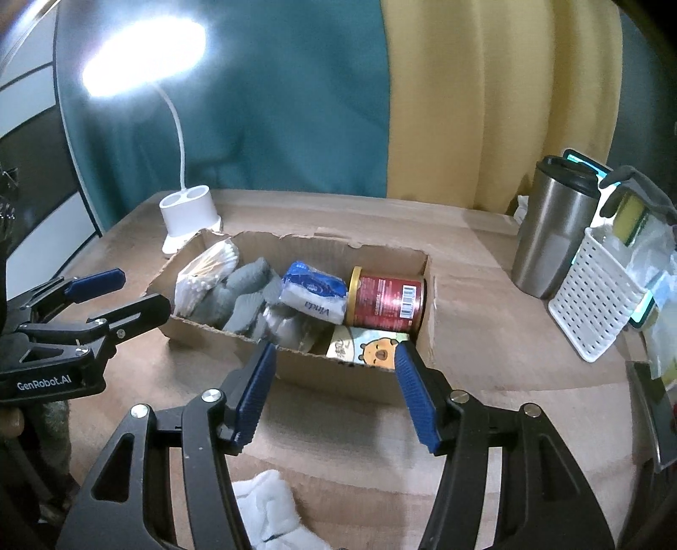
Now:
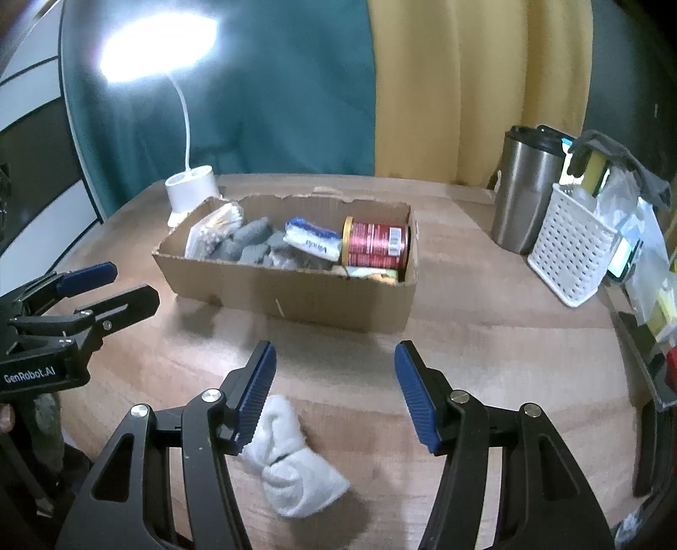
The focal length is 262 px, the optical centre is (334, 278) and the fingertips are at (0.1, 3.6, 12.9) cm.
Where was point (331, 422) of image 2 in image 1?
[327, 497]
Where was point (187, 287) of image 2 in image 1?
[178, 335]
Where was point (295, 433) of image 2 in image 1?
[289, 514]
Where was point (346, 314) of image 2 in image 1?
[348, 388]
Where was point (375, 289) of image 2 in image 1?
[381, 373]
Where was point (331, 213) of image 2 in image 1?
[336, 258]
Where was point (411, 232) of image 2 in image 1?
[427, 287]
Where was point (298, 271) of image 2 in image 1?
[294, 352]
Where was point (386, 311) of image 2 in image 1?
[392, 386]
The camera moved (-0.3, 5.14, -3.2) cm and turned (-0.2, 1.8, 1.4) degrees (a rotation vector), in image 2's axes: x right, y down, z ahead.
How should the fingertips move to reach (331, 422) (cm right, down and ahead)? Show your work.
In image 1: (327, 497)
Lens distortion: too large to triangulate
Depth by eye: about 17.2 cm
Right of the camera: about -0.2 cm
Down from the camera: about 10.6 cm
Offset = (right, down, depth) - fingertips = (-0.2, 10.6, 17.2) - (0.1, 3.6, 12.9) = (-0.3, 7.0, 4.3) cm
Between the fingers? no
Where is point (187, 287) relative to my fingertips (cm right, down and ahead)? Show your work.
In image 1: (178, 335)
Lens distortion: too large to triangulate
Depth by eye: about 24.7 cm
Right of the camera: about -15.7 cm
Down from the camera: about 1.0 cm
Offset = (right, down, depth) - fingertips = (-15.7, 1.0, 24.7) - (0.1, 3.6, 12.9) = (-15.8, -2.6, 11.8) cm
Between the fingers? no
